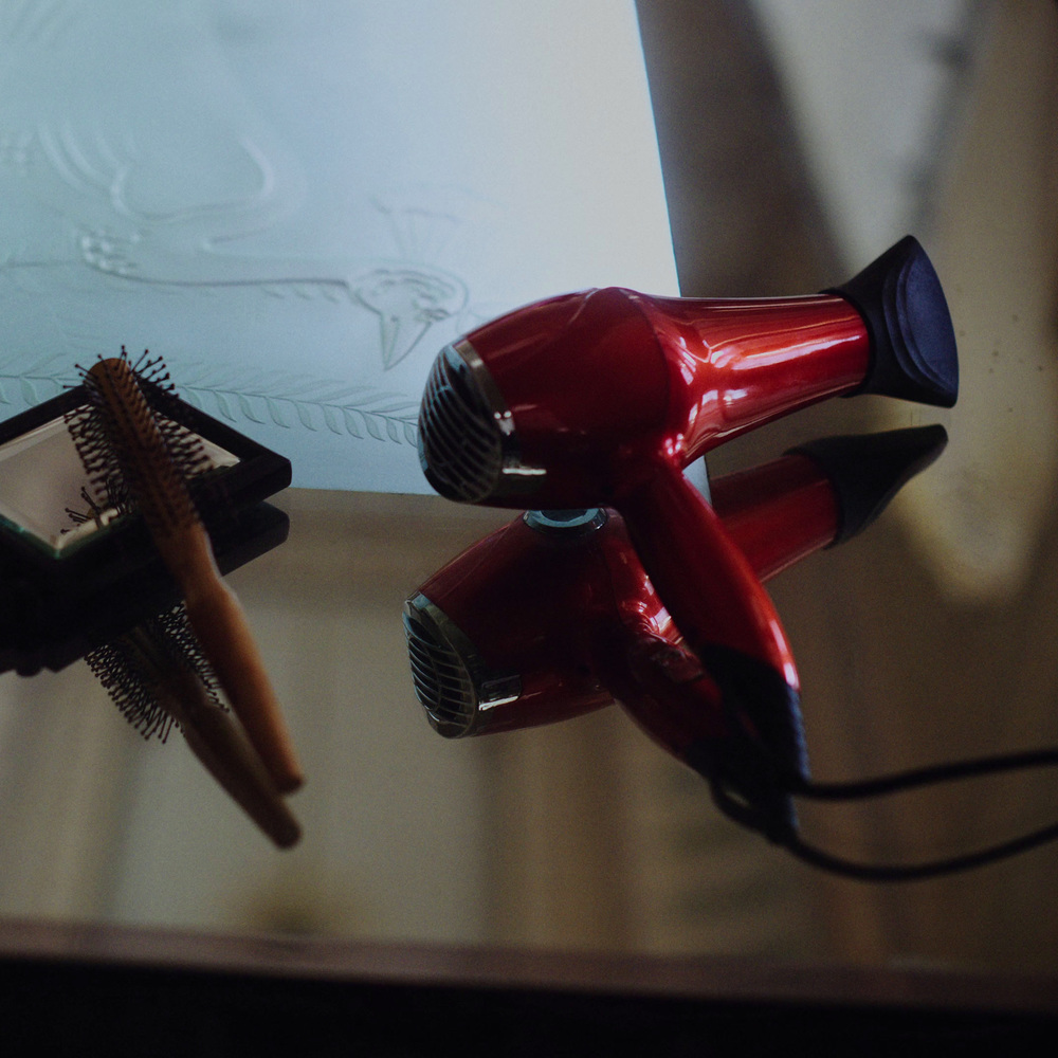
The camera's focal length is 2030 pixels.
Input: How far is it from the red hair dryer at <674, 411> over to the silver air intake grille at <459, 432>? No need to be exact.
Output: 0.10 m
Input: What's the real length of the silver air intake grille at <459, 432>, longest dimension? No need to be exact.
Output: 0.07 m
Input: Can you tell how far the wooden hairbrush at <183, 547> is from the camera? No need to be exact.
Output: 0.83 m
